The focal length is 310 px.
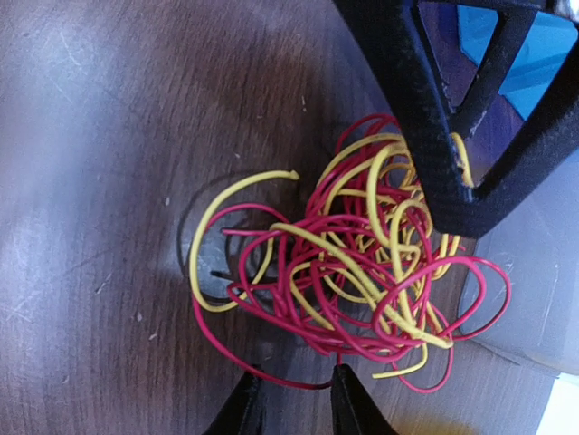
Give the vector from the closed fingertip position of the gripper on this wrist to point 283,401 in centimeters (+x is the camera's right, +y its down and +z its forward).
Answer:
(-0.6, 2.8, 2.7)

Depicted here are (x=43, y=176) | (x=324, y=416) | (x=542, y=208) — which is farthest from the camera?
(x=542, y=208)

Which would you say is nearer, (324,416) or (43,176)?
(43,176)

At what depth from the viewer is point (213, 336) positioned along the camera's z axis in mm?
103

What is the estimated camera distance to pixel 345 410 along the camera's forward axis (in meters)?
0.074

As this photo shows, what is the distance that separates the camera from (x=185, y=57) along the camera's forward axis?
10.5 cm

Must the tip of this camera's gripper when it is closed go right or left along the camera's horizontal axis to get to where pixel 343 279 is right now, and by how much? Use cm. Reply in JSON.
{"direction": "right", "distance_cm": 1.9}

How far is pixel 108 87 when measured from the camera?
9.3 centimetres

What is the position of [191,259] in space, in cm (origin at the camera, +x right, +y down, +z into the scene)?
(-3.5, 1.5, 10.1)

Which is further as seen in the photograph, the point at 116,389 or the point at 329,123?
the point at 329,123

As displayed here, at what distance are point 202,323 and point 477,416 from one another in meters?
0.252

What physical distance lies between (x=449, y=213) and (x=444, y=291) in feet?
0.376

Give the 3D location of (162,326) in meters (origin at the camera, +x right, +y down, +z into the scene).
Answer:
(-0.048, 0.041, 0.100)

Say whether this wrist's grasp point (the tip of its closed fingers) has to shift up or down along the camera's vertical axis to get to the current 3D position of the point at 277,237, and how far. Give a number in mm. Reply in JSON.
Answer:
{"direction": "up", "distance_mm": 46}

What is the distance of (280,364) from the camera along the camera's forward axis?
4.70 inches

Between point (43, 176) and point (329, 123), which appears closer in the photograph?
point (43, 176)

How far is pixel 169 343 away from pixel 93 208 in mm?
56

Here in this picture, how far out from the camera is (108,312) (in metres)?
0.092

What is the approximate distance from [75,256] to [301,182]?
9.2cm

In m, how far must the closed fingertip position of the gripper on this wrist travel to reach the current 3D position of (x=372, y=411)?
0.034

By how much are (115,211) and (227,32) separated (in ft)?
0.281

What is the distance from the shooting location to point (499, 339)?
197mm

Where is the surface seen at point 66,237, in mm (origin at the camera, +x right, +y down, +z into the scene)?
(-79, 8, 87)

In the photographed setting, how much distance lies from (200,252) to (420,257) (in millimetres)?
78

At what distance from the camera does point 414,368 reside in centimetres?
11.2

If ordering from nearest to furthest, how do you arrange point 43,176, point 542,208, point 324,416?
point 43,176, point 324,416, point 542,208

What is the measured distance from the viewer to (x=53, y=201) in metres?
0.085
